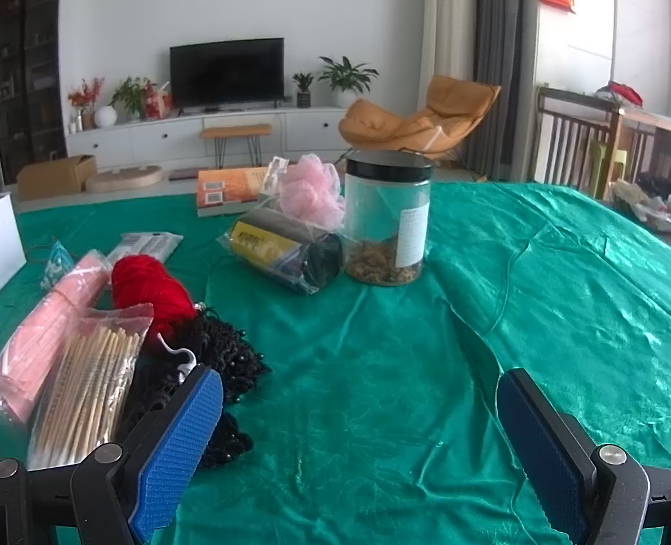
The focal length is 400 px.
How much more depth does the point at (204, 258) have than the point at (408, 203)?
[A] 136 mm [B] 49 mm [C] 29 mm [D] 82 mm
D
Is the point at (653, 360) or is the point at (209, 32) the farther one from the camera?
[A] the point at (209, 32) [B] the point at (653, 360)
A
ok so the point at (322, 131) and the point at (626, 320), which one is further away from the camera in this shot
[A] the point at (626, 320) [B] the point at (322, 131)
B
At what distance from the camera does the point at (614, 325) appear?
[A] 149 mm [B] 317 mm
B
